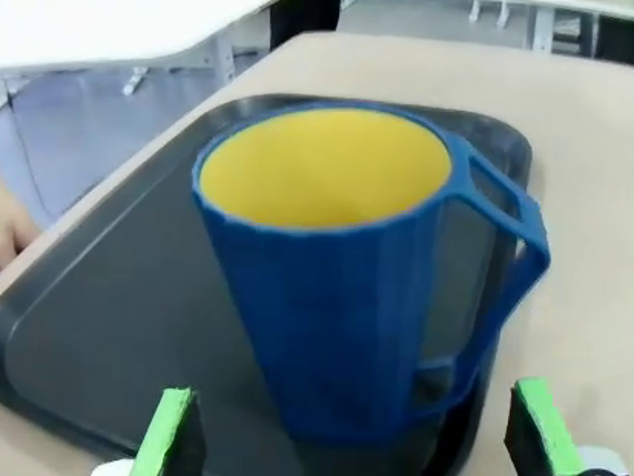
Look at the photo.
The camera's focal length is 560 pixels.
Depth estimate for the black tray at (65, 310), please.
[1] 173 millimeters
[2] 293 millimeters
2
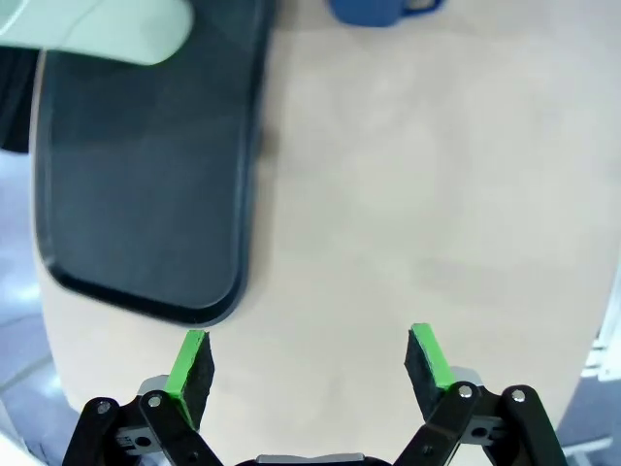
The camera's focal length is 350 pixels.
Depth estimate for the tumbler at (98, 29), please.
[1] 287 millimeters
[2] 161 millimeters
2
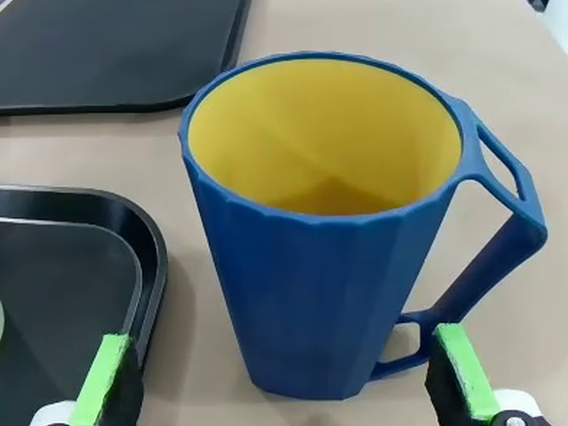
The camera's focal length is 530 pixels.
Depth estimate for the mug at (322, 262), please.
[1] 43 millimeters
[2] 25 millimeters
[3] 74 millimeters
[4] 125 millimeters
4
